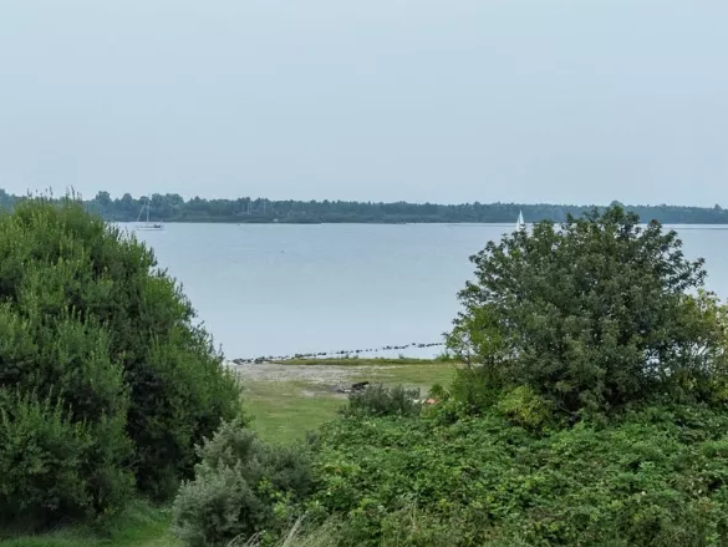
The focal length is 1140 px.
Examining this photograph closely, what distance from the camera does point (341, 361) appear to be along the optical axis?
3890 centimetres

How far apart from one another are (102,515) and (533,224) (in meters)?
7.11

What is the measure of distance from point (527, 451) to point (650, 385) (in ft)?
8.16

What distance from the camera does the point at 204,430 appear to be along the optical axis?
1803 cm

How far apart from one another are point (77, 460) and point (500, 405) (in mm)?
5694

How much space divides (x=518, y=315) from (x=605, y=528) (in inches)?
171

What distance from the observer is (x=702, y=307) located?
14.6 metres

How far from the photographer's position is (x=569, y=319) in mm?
13929

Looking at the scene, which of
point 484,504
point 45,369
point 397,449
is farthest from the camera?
point 45,369

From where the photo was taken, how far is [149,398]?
1775 cm

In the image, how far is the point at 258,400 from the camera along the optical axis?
83.3 feet

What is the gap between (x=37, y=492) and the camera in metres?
16.0

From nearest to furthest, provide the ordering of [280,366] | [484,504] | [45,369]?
[484,504]
[45,369]
[280,366]

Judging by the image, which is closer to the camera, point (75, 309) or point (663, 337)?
point (663, 337)

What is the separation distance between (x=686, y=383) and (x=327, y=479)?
195 inches

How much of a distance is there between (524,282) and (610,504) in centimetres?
462

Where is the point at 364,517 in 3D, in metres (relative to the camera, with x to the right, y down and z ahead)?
(0.05, 2.33, 11.25)

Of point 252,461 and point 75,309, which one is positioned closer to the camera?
point 252,461

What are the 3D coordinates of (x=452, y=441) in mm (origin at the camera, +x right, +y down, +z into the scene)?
(1048, 1915, 13208)

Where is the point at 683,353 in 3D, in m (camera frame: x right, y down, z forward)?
(4.12, 1.04, 14.36)

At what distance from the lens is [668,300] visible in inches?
563

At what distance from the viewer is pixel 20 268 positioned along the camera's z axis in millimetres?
17430
